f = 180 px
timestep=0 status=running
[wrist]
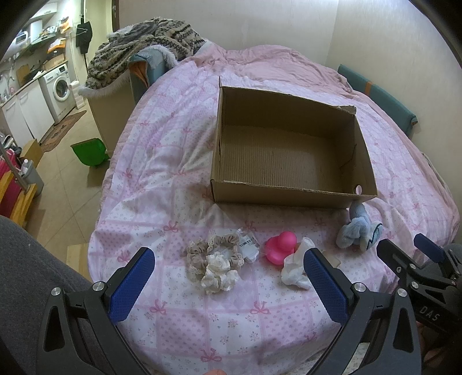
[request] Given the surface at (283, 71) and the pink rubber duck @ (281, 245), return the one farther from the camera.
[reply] surface at (283, 71)
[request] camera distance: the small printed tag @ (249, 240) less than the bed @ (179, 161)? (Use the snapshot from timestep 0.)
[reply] Yes
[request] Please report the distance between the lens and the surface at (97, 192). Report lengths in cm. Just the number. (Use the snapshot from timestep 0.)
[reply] 86.1
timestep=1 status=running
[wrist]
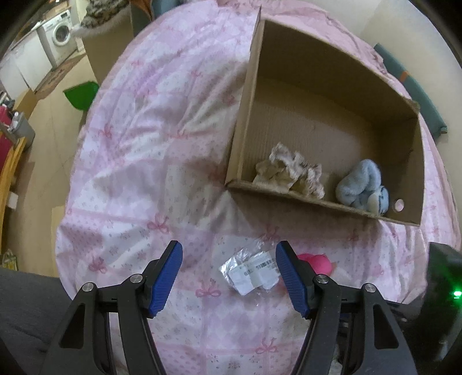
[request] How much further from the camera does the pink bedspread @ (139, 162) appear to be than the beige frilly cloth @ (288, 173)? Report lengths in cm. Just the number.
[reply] 2.6
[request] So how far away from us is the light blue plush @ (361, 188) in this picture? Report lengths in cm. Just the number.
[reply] 19.0
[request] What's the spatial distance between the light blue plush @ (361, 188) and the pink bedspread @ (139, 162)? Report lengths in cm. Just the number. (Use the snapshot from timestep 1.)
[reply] 28.1
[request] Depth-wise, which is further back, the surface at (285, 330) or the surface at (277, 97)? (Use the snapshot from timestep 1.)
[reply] surface at (277, 97)
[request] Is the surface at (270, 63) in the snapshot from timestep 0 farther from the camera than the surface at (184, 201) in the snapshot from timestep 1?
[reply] Yes
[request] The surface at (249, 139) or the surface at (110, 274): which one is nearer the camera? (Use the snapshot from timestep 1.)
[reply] surface at (110, 274)
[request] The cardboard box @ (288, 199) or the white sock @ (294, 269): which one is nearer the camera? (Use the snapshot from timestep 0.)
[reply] white sock
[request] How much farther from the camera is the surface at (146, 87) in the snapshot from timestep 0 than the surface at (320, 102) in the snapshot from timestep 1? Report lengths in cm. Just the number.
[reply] 23.0
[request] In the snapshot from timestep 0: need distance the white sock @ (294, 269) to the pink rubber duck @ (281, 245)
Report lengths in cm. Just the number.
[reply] 3.9
